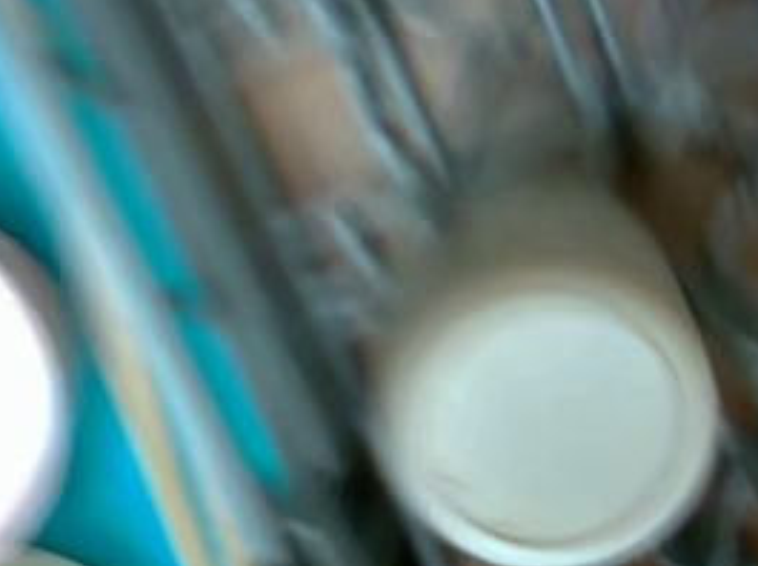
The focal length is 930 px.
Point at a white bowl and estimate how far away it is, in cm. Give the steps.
Pixel: (547, 424)
Opposite edges: (377, 437), (697, 330)
Size in pixels = √((697 − 377)² + (437 − 330)²) = 337 px
Physical size ≈ 5.7 cm
Depth = focal length × physical size ÷ size in pixels = 930 × 5.7 ÷ 337 = 15.7 cm
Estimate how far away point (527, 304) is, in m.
0.153
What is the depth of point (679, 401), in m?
0.155
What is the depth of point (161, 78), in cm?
22.0
